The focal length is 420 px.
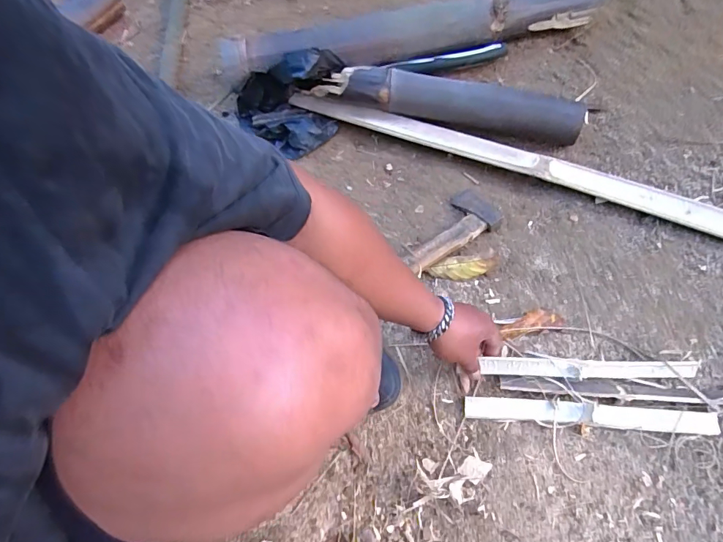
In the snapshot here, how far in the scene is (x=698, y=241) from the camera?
0.60 meters

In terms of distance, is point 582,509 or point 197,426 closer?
point 197,426

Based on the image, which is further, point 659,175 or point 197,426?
point 659,175

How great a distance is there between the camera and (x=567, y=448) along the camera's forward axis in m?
0.50

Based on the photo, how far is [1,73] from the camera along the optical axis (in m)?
0.15

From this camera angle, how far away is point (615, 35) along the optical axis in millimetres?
836

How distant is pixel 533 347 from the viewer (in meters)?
0.57

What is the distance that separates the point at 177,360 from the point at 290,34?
0.80m

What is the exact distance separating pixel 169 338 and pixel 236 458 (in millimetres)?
54

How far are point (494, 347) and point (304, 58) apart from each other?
510mm

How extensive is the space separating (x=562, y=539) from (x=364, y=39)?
2.768 feet

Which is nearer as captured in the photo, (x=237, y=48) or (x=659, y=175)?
(x=659, y=175)

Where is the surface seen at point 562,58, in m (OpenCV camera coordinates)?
(0.408, -0.424, 0.846)

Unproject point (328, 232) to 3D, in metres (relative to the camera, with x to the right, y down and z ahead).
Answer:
(-0.024, -0.029, 0.341)

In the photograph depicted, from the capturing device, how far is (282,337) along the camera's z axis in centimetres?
17.7

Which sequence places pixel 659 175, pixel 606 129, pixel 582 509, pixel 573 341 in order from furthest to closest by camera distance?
1. pixel 606 129
2. pixel 659 175
3. pixel 573 341
4. pixel 582 509

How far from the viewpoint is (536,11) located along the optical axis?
32.60 inches

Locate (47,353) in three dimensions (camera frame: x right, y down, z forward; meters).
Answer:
(-0.105, 0.029, 0.152)

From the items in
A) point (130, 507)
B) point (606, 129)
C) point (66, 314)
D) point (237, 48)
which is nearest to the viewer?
point (66, 314)

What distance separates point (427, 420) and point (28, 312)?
48.6 centimetres

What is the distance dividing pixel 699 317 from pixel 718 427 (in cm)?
15.6

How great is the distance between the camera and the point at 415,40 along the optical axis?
812 millimetres

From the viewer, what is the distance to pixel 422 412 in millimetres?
554
